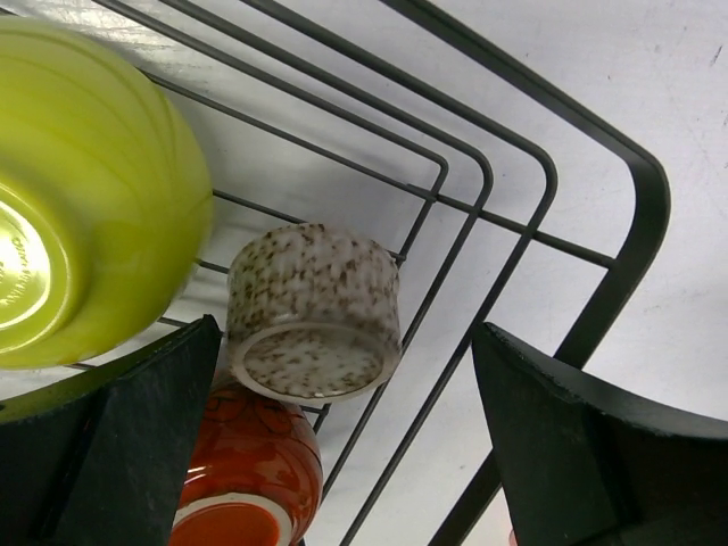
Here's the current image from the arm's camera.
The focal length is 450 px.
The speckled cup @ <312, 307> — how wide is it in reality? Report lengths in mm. 58mm
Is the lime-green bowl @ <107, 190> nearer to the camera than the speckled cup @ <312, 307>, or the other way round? The lime-green bowl
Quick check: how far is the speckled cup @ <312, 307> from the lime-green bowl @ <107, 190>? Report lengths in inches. 2.5in
